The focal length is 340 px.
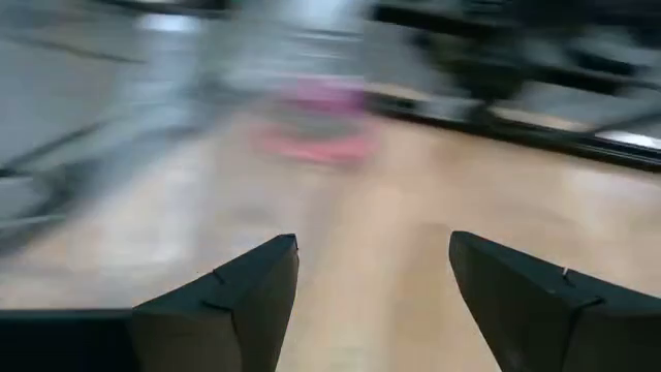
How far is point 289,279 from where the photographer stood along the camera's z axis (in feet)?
0.327

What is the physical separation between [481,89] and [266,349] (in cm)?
60.8

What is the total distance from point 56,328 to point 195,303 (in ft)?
0.088

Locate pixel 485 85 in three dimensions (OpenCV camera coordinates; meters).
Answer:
(0.263, -0.182, 0.576)

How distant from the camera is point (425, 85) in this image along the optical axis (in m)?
0.620

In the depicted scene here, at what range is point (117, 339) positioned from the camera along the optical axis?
4.2 centimetres

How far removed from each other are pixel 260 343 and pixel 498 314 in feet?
0.192

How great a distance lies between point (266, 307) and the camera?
84mm

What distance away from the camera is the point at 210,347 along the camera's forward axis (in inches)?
2.39

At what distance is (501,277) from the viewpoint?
0.079m

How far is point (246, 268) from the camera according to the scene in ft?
0.268

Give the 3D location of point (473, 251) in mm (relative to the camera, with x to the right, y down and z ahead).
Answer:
(40, 17, 95)

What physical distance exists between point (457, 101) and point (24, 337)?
646 mm

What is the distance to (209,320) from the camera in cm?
6.1

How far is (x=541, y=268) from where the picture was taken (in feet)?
0.240

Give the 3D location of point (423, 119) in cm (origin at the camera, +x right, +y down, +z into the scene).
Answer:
(16.7, -13.2, 62.0)

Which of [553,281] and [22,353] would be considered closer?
[22,353]
